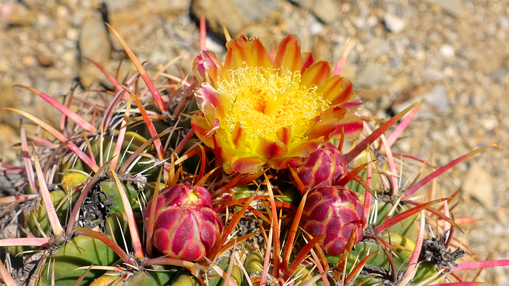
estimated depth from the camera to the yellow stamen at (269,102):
20.9 cm.
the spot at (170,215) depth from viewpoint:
17.4 cm.
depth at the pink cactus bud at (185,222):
17.3 cm.
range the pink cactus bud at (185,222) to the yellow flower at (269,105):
5.7 cm.
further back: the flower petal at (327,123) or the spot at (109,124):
The spot at (109,124).
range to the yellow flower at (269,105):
20.8 cm.
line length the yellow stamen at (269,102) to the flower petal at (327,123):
2.8 cm.
